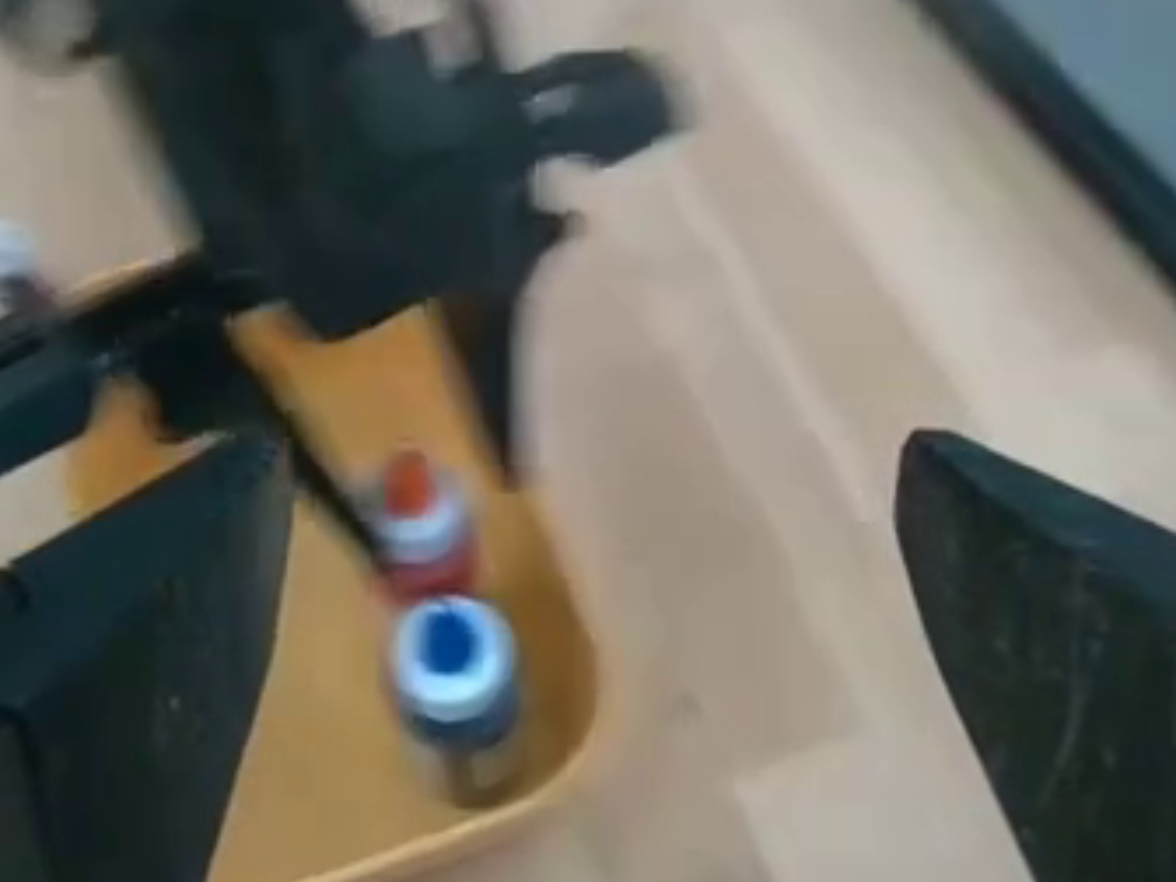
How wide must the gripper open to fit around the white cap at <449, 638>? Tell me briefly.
Probably around 2.9 cm.
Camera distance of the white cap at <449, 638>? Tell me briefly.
The depth is 28.0 cm.
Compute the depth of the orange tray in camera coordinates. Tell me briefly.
About 34.5 cm.
